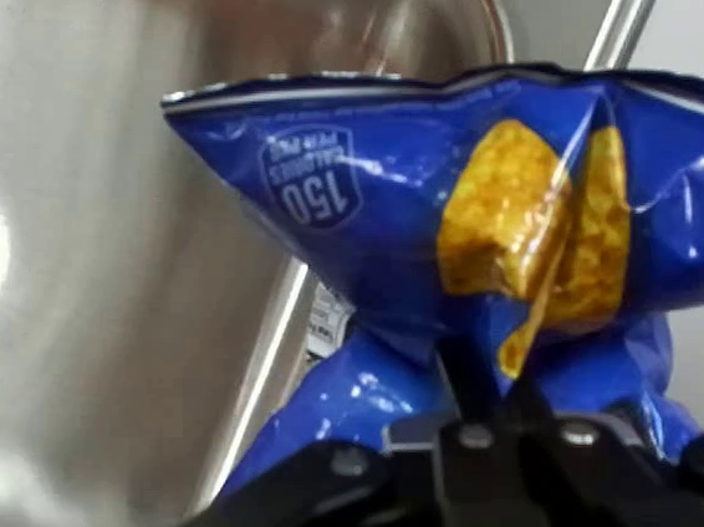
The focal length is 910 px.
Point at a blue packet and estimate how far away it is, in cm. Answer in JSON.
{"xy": [520, 204], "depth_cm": 13.9}
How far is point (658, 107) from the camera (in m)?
0.144
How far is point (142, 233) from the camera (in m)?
0.404
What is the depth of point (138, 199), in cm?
40.1
